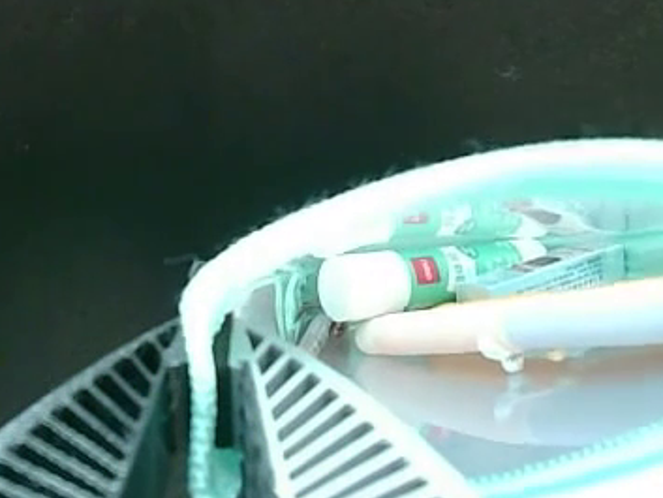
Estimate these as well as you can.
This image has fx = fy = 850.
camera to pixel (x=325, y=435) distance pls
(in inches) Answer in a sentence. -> Its depth is about 4.2in.
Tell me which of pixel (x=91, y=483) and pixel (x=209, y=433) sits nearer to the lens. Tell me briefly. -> pixel (x=91, y=483)
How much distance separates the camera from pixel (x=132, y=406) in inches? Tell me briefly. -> Roughly 4.7in.
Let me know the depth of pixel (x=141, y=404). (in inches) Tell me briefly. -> 4.6in from the camera.
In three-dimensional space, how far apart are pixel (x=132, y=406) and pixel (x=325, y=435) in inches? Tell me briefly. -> Best guess: 1.2in.
